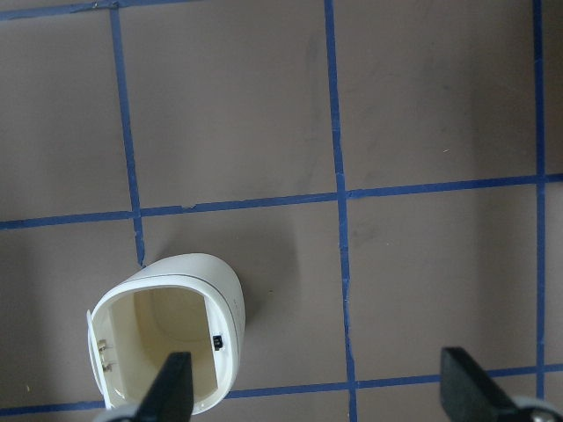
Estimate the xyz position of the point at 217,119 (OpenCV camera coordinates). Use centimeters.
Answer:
(-7.5, -10.5, 46.8)

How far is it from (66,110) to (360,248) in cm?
37.5

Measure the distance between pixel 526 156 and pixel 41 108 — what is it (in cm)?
55.9

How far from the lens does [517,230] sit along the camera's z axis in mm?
483

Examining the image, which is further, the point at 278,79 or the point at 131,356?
the point at 278,79

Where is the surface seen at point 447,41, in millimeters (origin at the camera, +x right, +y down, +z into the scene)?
(183, -189, 457)

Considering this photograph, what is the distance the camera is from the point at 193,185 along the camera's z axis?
0.478 m

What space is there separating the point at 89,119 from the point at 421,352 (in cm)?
48.2

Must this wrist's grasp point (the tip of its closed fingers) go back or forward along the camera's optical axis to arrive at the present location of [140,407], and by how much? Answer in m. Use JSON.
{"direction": "back", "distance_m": 0.049}

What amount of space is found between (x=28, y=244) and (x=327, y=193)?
0.361 meters

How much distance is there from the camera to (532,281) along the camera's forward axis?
1.611 feet

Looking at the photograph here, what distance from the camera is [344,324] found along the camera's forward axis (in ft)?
1.634

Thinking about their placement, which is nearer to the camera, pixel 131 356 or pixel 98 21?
pixel 131 356

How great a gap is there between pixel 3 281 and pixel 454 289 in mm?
544

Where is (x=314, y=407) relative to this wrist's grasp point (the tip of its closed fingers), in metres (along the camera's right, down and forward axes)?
(0.027, 0.188, 0.350)

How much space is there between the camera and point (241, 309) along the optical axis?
17.40 inches

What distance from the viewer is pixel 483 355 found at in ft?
1.649

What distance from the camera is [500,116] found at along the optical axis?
46.7cm

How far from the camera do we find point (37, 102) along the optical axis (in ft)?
1.522

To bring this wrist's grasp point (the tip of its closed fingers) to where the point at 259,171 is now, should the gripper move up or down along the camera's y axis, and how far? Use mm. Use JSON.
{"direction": "up", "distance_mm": 103}

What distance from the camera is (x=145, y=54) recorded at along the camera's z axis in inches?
18.03

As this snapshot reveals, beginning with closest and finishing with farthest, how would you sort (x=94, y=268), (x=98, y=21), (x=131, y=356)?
(x=131, y=356) → (x=98, y=21) → (x=94, y=268)

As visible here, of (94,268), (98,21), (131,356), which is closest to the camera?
(131,356)

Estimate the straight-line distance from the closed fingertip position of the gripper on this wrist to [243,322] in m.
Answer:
0.298

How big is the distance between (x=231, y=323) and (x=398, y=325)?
23.1cm

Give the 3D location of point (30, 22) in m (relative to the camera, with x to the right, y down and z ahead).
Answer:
(-0.282, -0.211, 0.453)

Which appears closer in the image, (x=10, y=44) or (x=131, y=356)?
(x=131, y=356)
